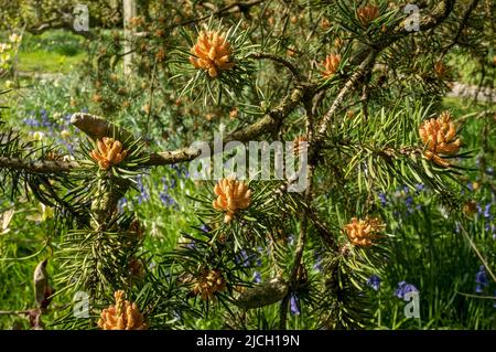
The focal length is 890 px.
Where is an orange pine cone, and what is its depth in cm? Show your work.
Pixel: (440, 138)
Endpoints: (441, 113), (443, 167)
Apparent size = sqrt((443 - 441)**2 + (167 - 113)**2) = 54 px
Actual size ~ 3.8 cm
Depth = focal length * actual size / apparent size = 890 * 3.8 / 54 = 62.6 cm
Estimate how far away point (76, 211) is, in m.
0.726
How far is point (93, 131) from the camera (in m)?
0.664
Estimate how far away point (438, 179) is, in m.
0.622
